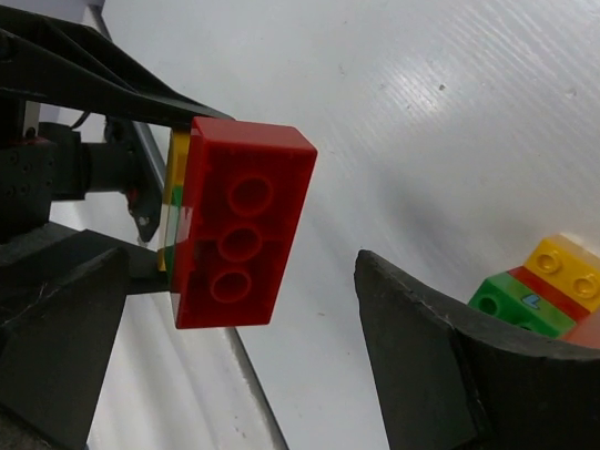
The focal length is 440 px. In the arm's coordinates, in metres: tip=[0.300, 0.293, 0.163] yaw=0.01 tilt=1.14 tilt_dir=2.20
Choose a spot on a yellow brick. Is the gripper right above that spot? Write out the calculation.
Yellow brick: pixel (561, 262)
Going straight down, the gripper lands at: (459, 229)
Offset right in the picture ≈ 0.054 m
Offset up in the picture ≈ -0.009 m
Picture right, in the arm's axes = (cos(yaw), sin(yaw)) = (cos(0.01), sin(0.01)) = (1.000, 0.010)
Picture up, in the arm's axes = (-sin(yaw), cos(yaw)) = (-0.010, 1.000)
Move = offset right × picture right + offset up × picture up = 0.054 × (1.000, 0.010) + (-0.009) × (-0.010, 1.000) = (0.054, -0.008) m
New position = tip + move = (0.300, 0.293) + (0.054, -0.008) = (0.354, 0.285) m
Distance to move = √(0.054² + (-0.008)²) = 0.055 m
Lined up (within 0.02 m)? 0.055 ≥ 0.02, so no
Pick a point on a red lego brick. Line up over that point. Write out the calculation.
Red lego brick: pixel (248, 170)
Going straight down, the gripper lands at: (459, 229)
Offset right in the picture ≈ 0.028 m (measured in the arm's xy plane; from this camera angle, the point appears left of the landing spot)
Offset up in the picture ≈ 0.029 m
Picture right, in the arm's axes = (cos(yaw), sin(yaw)) = (cos(0.01), sin(0.01)) = (1.000, 0.010)
Picture up, in the arm's axes = (-sin(yaw), cos(yaw)) = (-0.010, 1.000)
Move = offset right × picture right + offset up × picture up = 0.028 × (1.000, 0.010) + 0.029 × (-0.010, 1.000) = (0.028, 0.029) m
New position = tip + move = (0.300, 0.293) + (0.028, 0.029) = (0.328, 0.322) m
Distance to move = √(0.028² + 0.029²) = 0.040 m
Lined up to begin with (within 0.02 m)? 0.040 ≥ 0.02, so no
